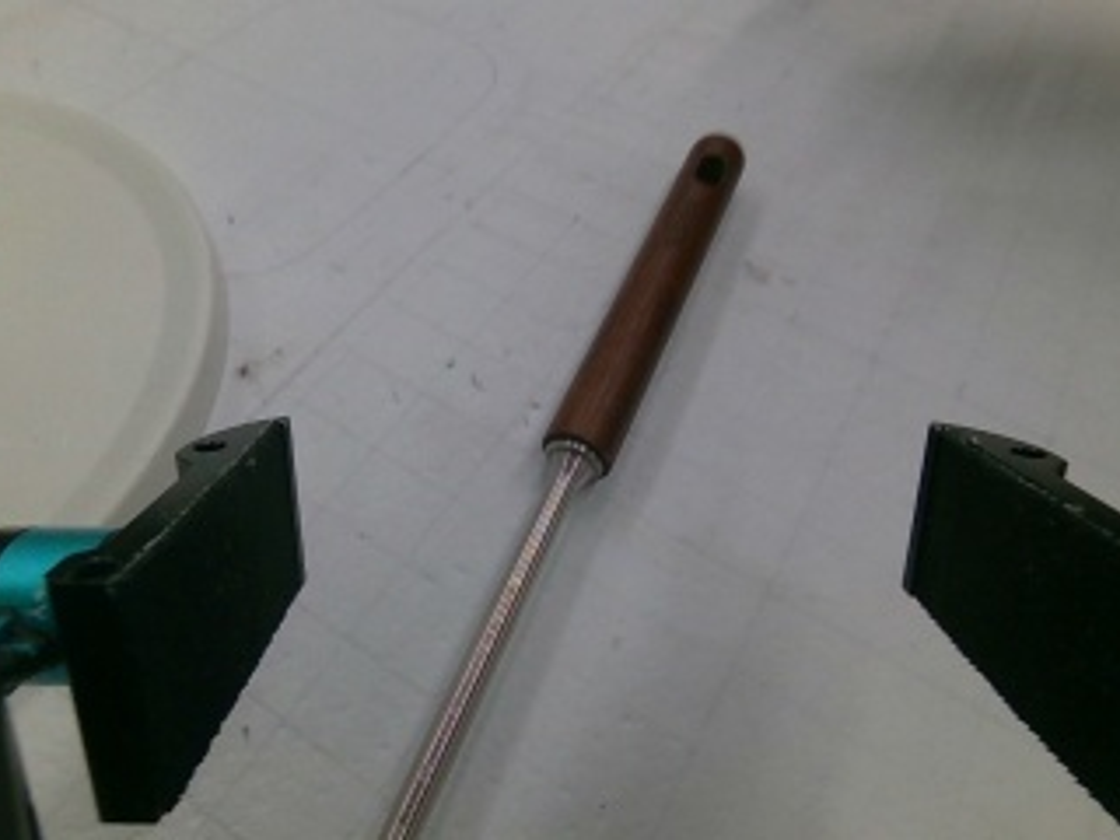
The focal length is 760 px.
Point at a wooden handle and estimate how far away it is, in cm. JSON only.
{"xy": [603, 397], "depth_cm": 17.8}
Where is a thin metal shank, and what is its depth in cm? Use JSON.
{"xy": [575, 467], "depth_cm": 17.5}
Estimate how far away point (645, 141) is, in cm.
25.9
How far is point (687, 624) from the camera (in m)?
0.164
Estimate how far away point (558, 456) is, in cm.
17.7
